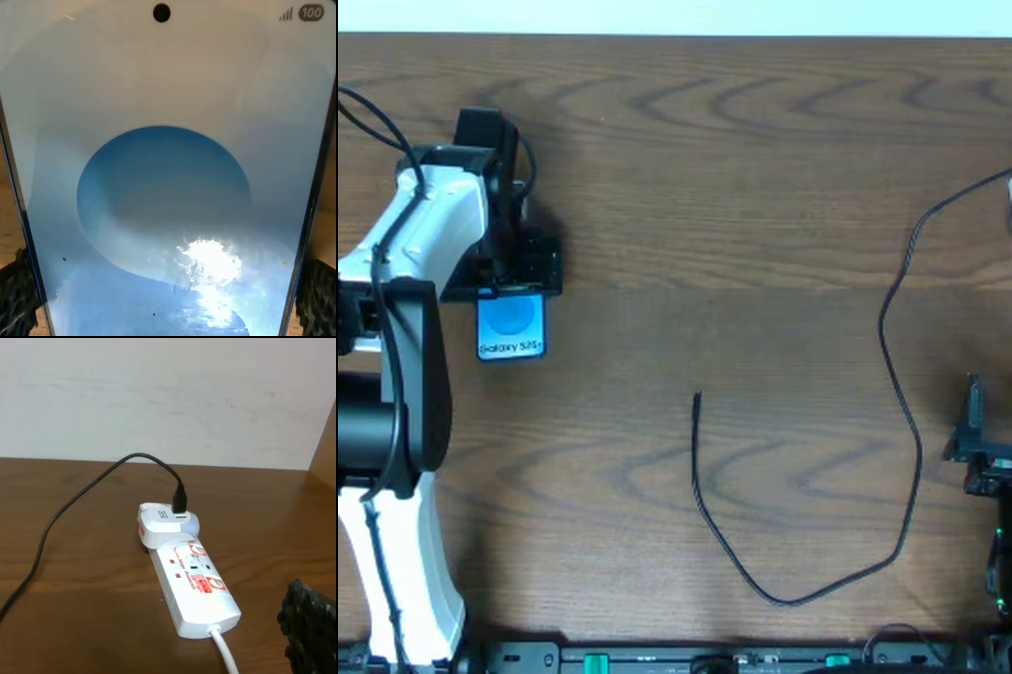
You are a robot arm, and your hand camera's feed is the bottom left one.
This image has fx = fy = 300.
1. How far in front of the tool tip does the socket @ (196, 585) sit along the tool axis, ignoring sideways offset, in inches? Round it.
7
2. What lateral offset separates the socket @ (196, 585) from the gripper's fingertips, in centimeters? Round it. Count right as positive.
7
